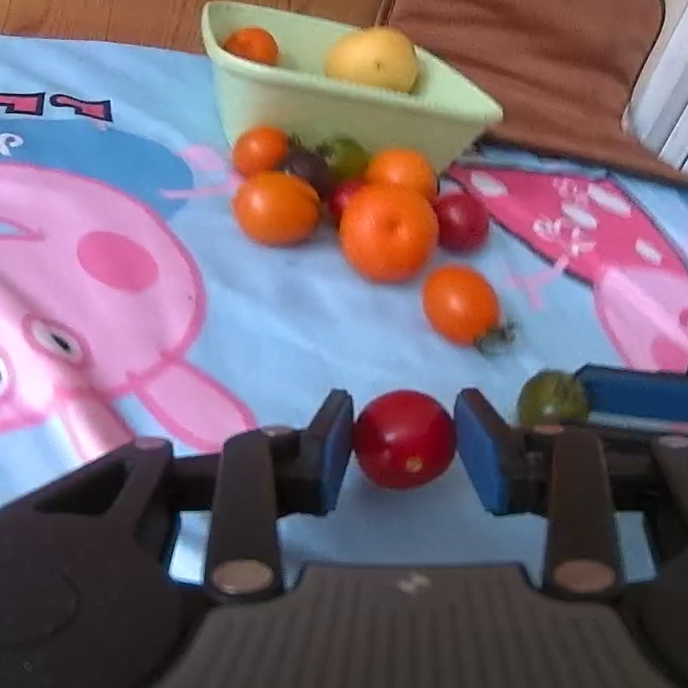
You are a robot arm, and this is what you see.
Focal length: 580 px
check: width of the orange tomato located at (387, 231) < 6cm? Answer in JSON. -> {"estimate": true}
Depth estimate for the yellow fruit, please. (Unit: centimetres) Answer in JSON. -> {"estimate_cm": 36.7}
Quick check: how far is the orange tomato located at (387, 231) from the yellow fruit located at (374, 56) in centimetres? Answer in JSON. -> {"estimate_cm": 18.8}
